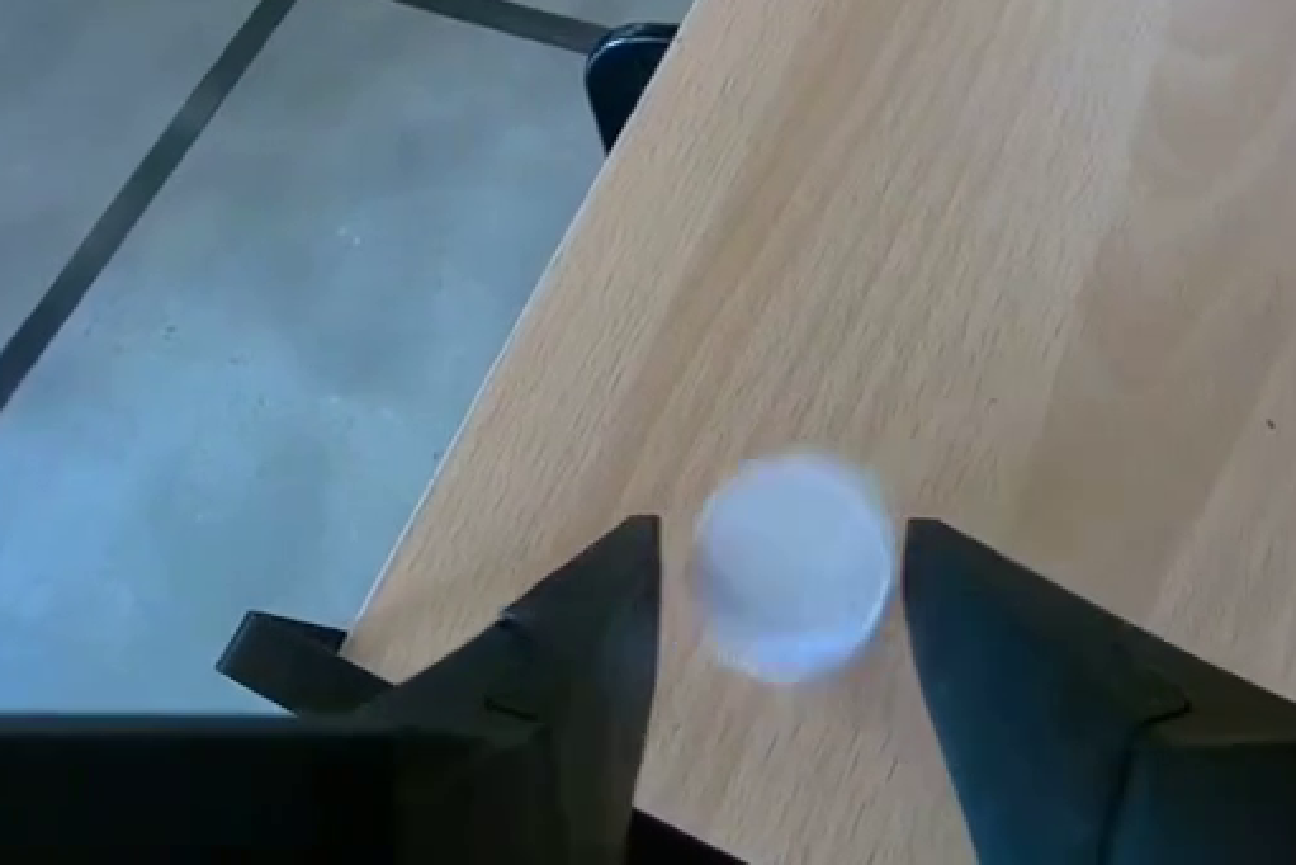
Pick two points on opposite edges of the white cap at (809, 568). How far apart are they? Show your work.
Actual size ≈ 2.4 cm
Edge pixels: (696, 568), (894, 568)
Size in pixels = 894 - 696 = 198 px
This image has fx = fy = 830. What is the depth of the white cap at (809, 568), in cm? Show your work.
Distance = focal length · actual size / size in pixels = 830 · 2.4 / 198 = 10.1 cm
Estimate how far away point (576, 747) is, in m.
0.063
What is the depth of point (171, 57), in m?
1.634
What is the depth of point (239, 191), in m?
1.481
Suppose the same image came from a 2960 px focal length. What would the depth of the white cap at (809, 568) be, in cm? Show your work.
Distance = focal length · actual size / size in pixels = 2960 · 2.4 / 198 = 35.9 cm
